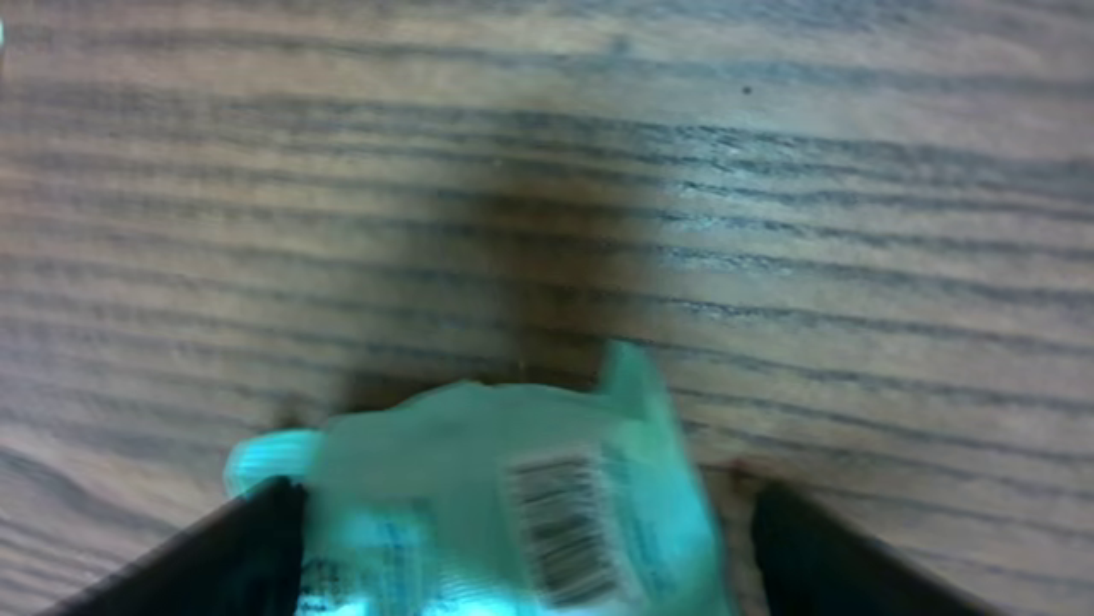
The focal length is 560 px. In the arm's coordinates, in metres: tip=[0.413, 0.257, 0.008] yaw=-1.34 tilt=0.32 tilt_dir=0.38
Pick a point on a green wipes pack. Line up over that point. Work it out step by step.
Green wipes pack: at (506, 503)
Where the gripper would land: (541, 509)
Error right in the image ≈ -0.005 m
Error up in the image ≈ 0.006 m
Image right, in the arm's axes = (cos(yaw), sin(yaw)) = (cos(-1.34), sin(-1.34)) = (0.229, -0.973)
Image up, in the arm's axes = (-sin(yaw), cos(yaw)) = (0.973, 0.229)
Move = error right × image right + error up × image up = -0.005 × (0.229, -0.973) + 0.006 × (0.973, 0.229) = (0.005, 0.006) m
New position = tip + move = (0.413, 0.257) + (0.005, 0.006) = (0.418, 0.263) m
Distance to move = √(0.005² + 0.006²) = 0.008 m
Lined up already (within 0.02 m)? 0.008 < 0.02, so yes
